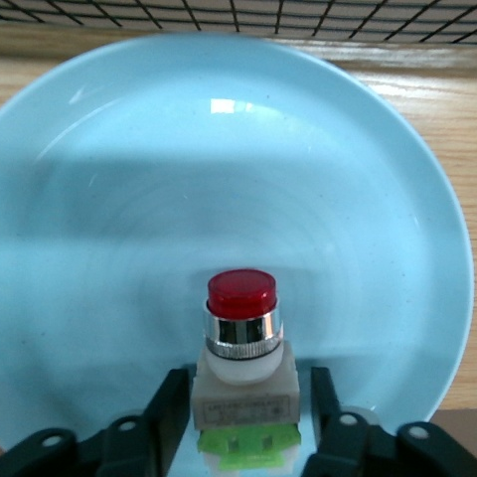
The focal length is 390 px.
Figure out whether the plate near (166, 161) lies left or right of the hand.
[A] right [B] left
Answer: [B]
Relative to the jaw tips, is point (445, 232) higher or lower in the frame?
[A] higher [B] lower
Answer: [A]
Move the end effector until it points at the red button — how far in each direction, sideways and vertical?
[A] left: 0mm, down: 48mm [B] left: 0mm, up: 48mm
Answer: [B]
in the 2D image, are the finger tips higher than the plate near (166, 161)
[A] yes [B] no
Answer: [B]
